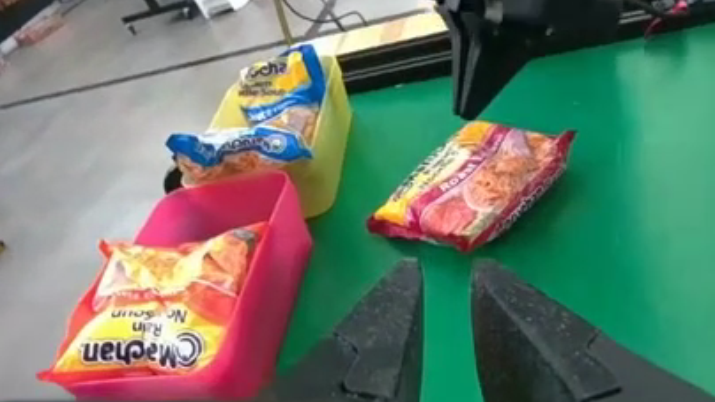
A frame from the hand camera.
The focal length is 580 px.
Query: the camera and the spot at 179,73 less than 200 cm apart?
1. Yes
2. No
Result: 2.
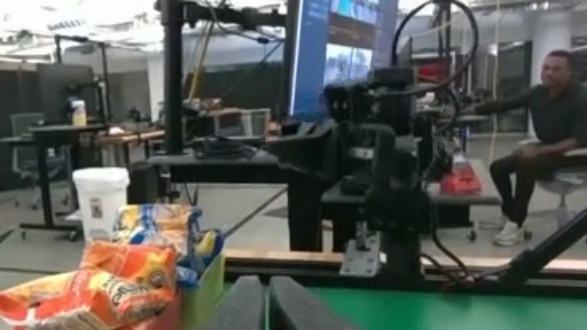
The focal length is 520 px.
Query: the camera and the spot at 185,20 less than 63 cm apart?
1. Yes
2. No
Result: 2.
